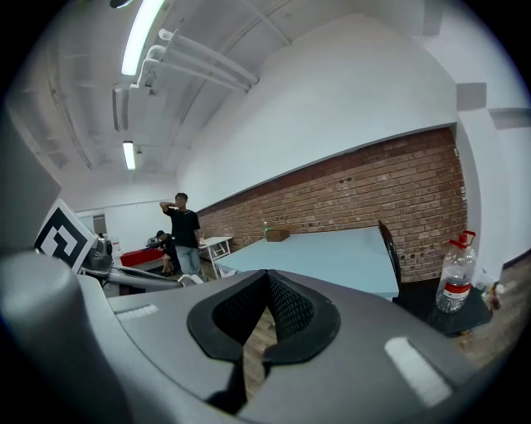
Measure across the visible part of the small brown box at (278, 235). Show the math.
Real span ≈ 23.4 cm
Edges: (265, 235), (289, 235)
Span in pixels = 289 − 265 = 24 px
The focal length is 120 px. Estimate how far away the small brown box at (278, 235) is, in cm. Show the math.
Depth = focal length × real span / span in pixels = 120 × 23.4 / 24 = 117.0 cm
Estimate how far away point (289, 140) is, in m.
1.080
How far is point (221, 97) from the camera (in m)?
1.545
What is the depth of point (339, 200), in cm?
100.3
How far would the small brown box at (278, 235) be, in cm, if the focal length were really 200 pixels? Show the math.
Depth = focal length × real span / span in pixels = 200 × 23.4 / 24 = 195.0 cm
